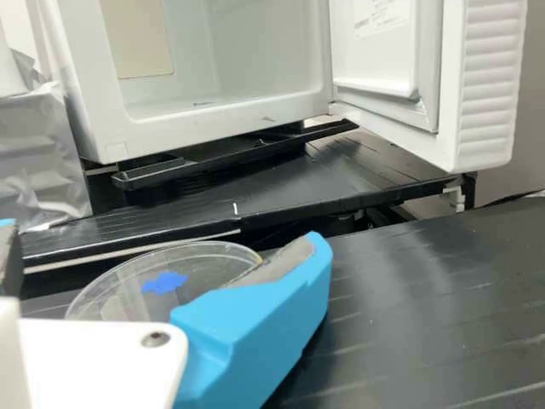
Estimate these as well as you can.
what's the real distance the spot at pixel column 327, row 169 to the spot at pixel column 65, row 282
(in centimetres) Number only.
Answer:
25.4
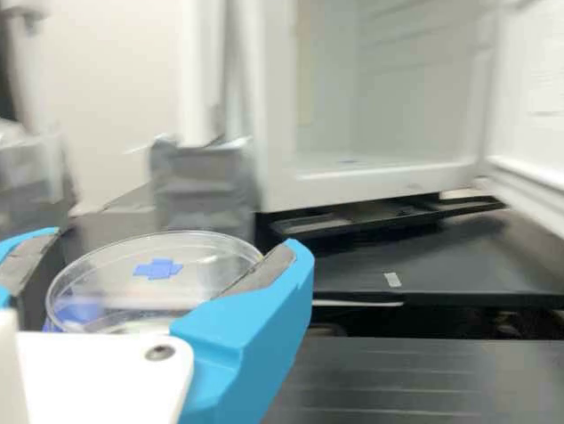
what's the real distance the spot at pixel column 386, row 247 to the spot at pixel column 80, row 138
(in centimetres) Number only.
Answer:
93.6
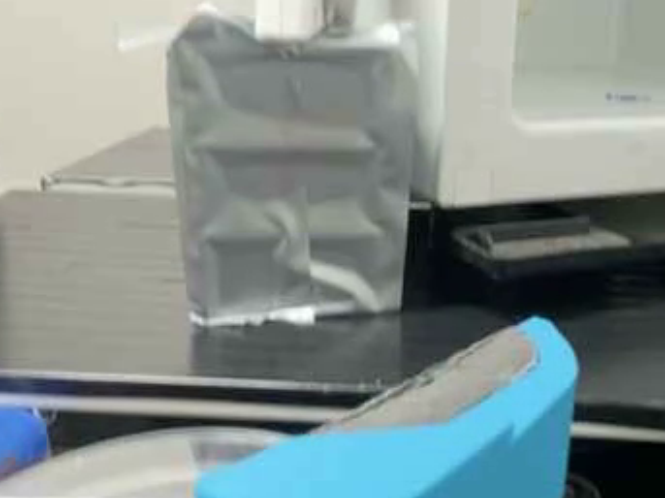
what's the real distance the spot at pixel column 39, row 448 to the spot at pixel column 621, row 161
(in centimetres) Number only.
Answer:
27.0
